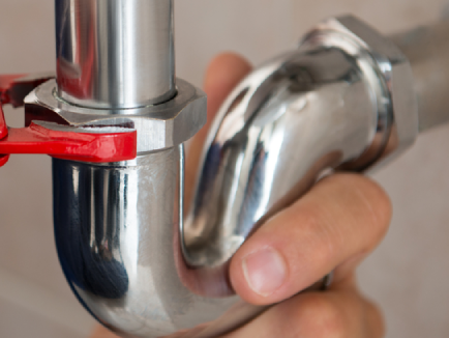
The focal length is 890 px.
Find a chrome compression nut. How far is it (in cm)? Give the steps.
Position in the image: (143, 118)
Edge pixels: (27, 108), (205, 120)
Size in the image = sqrt((205 - 27)**2 + (120 - 108)**2) = 178 px
True size ~ 5.4 cm
Depth = focal length * true size / size in the image = 890 * 5.4 / 178 = 27.0 cm
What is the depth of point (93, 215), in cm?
27.9
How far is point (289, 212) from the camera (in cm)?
33.6
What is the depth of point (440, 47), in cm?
35.1
